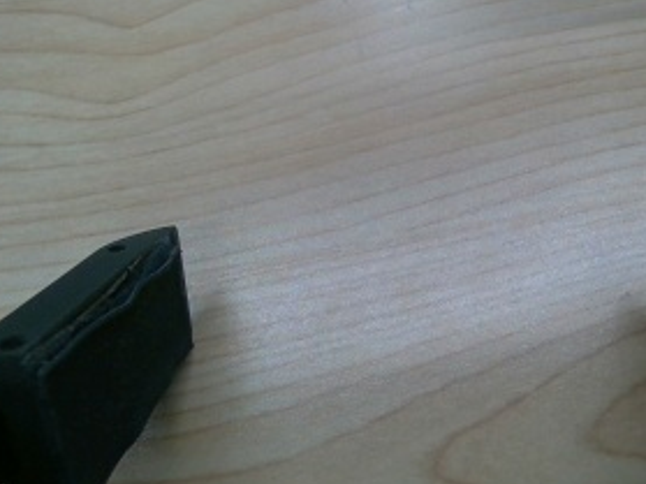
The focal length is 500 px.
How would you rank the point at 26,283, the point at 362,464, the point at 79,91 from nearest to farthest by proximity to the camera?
the point at 362,464 → the point at 26,283 → the point at 79,91

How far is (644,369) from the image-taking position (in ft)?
0.286

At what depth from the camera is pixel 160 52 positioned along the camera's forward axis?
5.21 inches

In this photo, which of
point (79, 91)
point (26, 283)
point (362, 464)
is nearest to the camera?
point (362, 464)

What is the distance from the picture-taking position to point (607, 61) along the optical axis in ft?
0.385

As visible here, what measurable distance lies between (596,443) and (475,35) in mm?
98

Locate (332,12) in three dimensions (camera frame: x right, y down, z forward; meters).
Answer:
(0.003, -0.061, 0.133)

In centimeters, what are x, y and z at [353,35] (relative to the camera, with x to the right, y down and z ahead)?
(0.8, -5.3, 12.9)

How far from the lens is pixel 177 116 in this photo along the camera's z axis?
0.404 feet

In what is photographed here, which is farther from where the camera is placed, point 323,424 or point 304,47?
point 304,47

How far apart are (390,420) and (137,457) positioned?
1.70 inches

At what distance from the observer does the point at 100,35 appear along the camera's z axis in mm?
137

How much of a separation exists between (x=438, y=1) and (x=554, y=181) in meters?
0.061

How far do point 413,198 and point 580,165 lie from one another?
39 mm

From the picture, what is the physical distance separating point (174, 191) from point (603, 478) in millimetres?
101

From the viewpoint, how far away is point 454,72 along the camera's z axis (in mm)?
120

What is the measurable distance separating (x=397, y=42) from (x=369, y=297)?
0.224ft

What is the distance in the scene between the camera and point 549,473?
83mm

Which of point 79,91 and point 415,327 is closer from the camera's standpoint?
point 415,327

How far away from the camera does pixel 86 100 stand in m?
0.128

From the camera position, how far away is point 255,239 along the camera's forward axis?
0.352ft

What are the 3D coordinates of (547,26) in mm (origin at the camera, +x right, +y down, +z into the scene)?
(58, -56, 124)

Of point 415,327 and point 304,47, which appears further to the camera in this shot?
point 304,47
